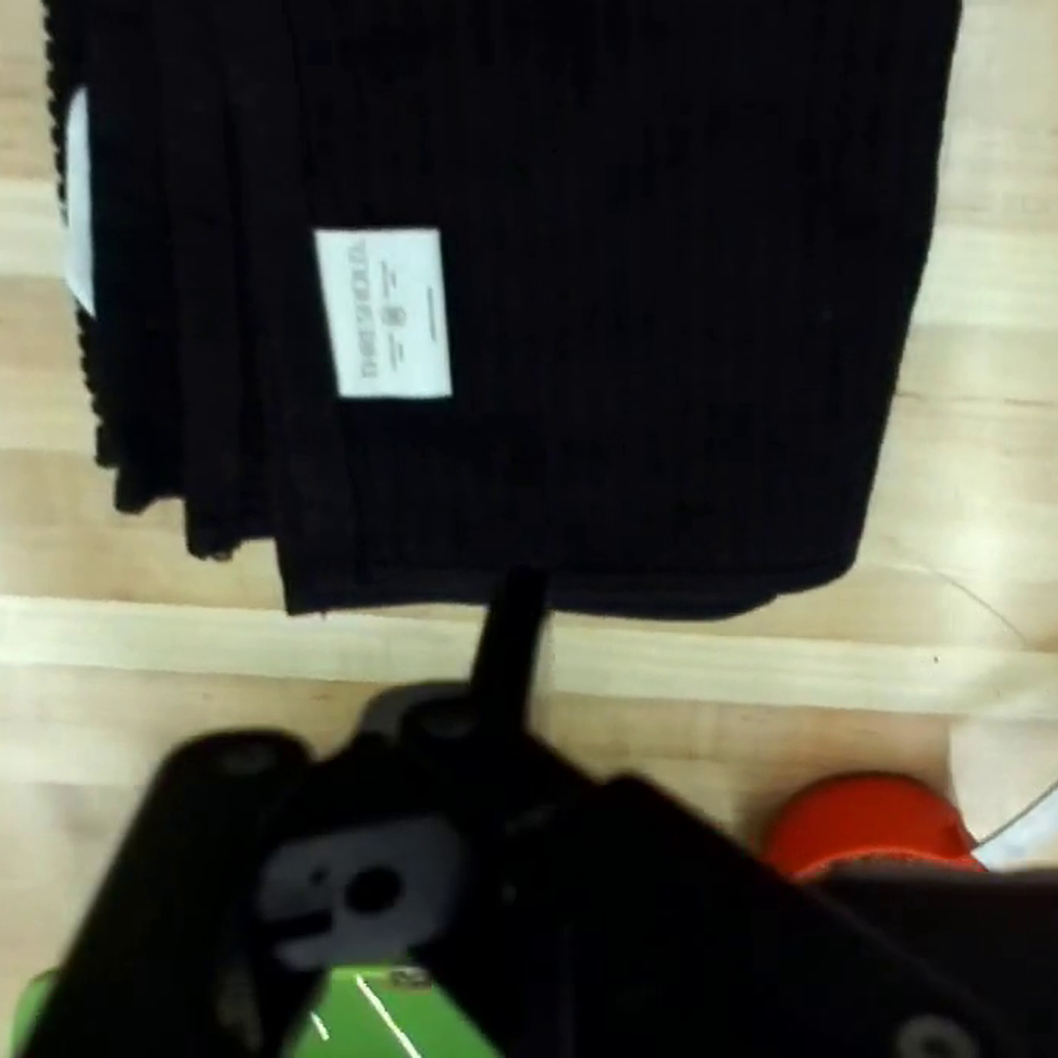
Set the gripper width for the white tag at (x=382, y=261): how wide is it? Probably around 2.8 cm.
